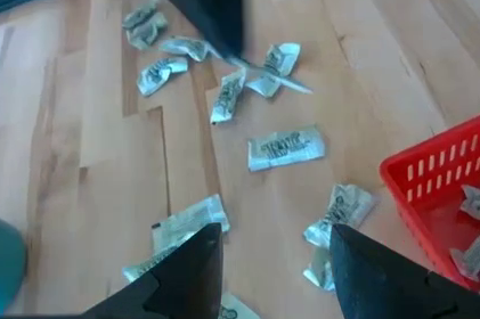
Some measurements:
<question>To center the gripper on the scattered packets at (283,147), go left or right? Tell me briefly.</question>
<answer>I'd say right.</answer>
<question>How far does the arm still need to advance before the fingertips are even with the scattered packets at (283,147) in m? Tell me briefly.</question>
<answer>That'd be 0.187 meters.</answer>
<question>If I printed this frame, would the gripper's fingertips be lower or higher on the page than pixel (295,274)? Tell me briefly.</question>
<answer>The gripper's fingertips are higher in the frame.</answer>
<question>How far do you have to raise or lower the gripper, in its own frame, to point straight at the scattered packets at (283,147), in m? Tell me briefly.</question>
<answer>You'd move 0.024 meters down.</answer>
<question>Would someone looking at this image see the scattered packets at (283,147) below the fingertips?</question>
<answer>No.</answer>
